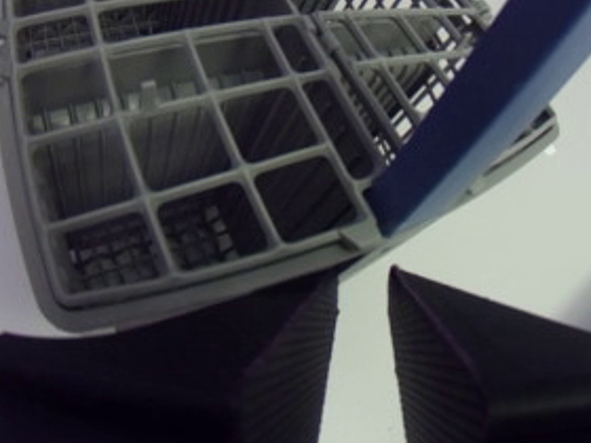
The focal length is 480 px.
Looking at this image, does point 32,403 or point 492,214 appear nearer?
point 32,403

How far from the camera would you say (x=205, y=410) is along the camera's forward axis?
0.121 ft

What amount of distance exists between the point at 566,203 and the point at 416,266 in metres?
0.15

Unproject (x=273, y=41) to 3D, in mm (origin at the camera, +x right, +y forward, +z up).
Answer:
(-6, 102, 40)

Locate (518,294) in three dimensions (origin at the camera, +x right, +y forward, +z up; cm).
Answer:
(12.7, 25.6, -4.6)

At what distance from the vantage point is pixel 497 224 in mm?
271

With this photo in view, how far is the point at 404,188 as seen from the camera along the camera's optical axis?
0.09 m

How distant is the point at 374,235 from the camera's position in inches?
3.75

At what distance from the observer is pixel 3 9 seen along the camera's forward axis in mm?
84

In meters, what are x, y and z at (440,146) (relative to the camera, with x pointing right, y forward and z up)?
(0.025, 0.080, 0.013)

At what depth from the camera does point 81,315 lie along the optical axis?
6.9cm

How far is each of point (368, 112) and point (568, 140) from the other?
1.018ft

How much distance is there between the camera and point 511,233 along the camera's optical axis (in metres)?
0.27

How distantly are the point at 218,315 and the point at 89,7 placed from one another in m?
0.07

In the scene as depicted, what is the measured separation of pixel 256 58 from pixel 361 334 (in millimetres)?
147

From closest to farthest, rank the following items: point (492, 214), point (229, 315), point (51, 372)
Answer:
point (51, 372)
point (229, 315)
point (492, 214)

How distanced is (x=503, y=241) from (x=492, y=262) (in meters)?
0.02

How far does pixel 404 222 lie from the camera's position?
0.09m

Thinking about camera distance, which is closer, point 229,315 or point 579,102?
point 229,315

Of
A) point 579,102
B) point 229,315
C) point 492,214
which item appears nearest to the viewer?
point 229,315

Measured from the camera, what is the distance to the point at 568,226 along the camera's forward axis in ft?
0.97

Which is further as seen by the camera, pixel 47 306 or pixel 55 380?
pixel 47 306
